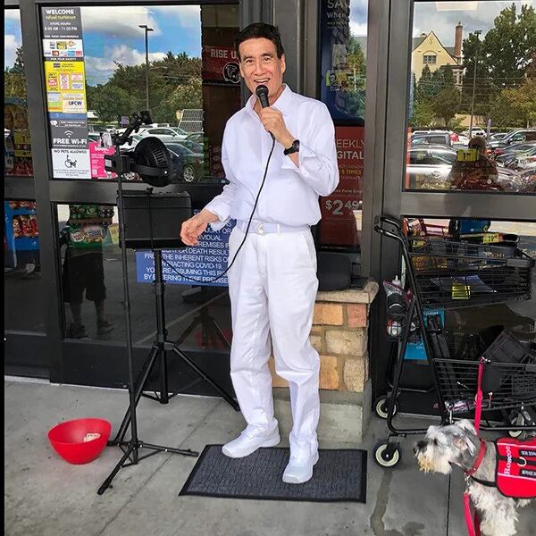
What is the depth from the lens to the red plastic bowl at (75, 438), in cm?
309.2
